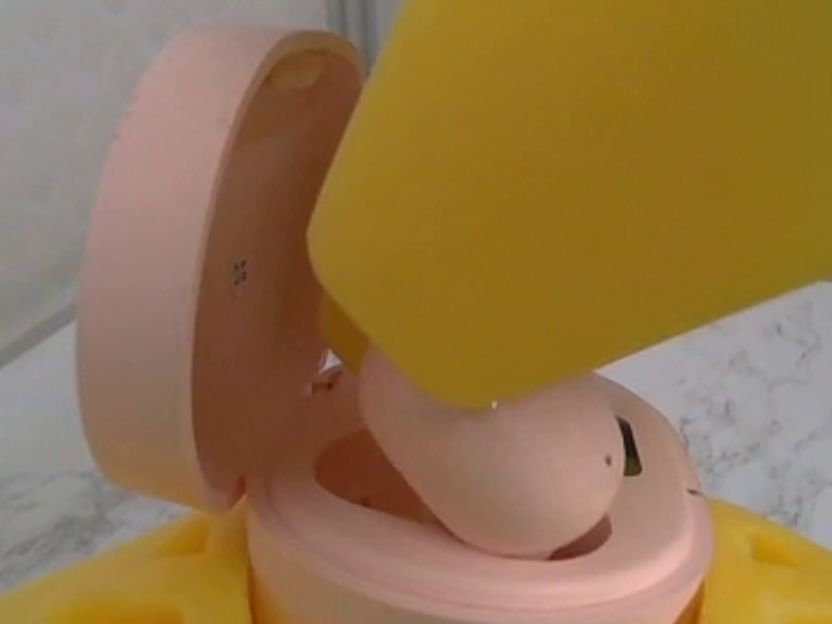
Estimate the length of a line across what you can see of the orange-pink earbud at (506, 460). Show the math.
Real size ≈ 1.8 cm
Endpoints: (380, 447), (625, 473)
Apparent size = √((625 − 380)² + (473 − 447)²) = 246 px
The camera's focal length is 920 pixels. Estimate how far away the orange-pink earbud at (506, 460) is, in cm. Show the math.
Depth = focal length × real size / apparent size = 920 × 1.8 / 246 = 6.7 cm
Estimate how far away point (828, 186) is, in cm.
4.0
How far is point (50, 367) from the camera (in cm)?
60.7
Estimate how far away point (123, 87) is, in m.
0.674
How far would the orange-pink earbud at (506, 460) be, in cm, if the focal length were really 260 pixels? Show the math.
Depth = focal length × real size / apparent size = 260 × 1.8 / 246 = 1.9 cm
